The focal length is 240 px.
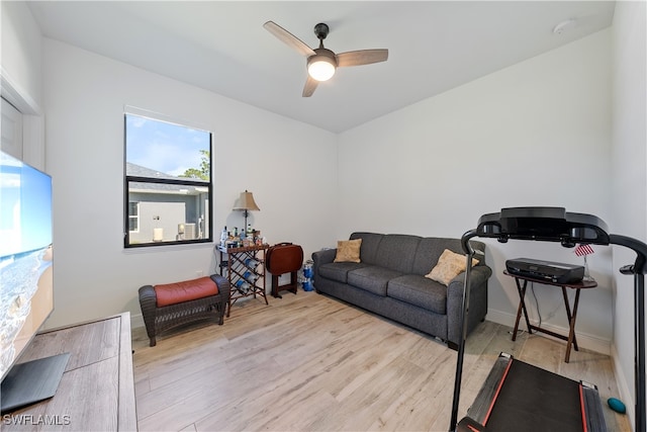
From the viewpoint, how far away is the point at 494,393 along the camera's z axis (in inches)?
61.1

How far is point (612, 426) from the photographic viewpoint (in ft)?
4.68

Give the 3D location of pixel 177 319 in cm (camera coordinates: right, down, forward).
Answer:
(-150, 106, 241)

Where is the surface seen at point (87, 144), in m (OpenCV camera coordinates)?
(-2.41, -0.73, 2.40)

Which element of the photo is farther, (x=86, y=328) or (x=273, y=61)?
(x=273, y=61)

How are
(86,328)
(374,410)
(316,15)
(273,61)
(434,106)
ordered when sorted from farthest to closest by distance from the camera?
(434,106), (273,61), (316,15), (374,410), (86,328)

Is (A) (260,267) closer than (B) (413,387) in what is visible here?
No

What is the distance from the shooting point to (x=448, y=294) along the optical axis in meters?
2.27

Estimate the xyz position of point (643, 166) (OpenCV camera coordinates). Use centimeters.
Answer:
(179, -28, 131)

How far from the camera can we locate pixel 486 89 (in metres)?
2.83

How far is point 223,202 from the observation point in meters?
3.31

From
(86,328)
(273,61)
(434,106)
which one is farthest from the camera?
(434,106)

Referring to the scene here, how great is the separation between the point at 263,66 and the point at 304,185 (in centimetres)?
203

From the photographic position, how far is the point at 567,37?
87.3 inches

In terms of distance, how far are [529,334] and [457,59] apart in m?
3.01

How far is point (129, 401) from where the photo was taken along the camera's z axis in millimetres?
832

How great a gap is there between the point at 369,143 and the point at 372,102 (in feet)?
2.71

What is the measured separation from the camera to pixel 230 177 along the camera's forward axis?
3.38 metres

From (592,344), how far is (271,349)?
300 cm

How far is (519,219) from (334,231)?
12.4 ft

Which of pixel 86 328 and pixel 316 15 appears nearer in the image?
pixel 86 328

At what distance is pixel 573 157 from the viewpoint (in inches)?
90.7

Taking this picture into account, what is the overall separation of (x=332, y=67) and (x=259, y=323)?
276cm
